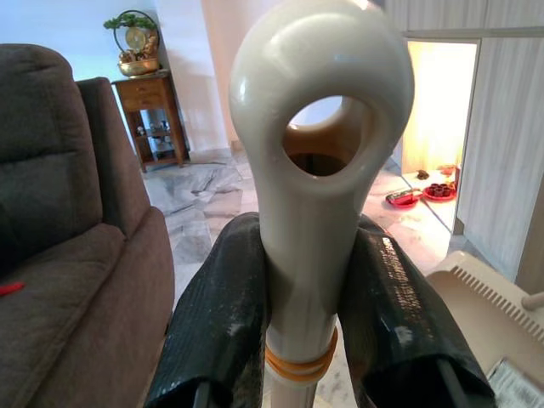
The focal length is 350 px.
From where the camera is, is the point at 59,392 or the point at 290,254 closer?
the point at 290,254

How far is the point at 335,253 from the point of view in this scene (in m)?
0.071

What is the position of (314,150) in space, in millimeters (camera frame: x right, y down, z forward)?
(8, -10, 68)

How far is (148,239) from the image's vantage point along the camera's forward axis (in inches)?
34.84

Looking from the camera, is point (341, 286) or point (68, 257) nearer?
point (341, 286)

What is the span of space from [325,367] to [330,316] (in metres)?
0.028

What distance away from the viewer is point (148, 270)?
0.860 m

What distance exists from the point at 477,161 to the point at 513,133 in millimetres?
212

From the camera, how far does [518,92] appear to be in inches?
37.75

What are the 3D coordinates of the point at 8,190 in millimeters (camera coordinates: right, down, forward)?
(-594, -26, 770)

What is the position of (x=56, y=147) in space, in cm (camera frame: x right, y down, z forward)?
(-49.0, -12.4, 77.3)

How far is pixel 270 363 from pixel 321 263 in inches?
1.90

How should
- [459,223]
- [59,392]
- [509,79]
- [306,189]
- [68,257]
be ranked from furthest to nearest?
[459,223] → [509,79] → [68,257] → [59,392] → [306,189]

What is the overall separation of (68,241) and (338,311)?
84.6 cm

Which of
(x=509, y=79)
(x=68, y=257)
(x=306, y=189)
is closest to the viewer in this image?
(x=306, y=189)

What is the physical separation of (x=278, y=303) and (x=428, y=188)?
175.5 cm

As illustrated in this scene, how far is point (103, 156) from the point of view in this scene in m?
0.817

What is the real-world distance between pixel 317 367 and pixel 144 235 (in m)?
0.840

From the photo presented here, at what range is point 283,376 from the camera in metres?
0.105

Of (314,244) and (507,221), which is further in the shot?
(507,221)

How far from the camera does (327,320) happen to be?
0.088m

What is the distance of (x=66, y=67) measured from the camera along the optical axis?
782mm

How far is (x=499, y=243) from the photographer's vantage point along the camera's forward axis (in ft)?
3.687
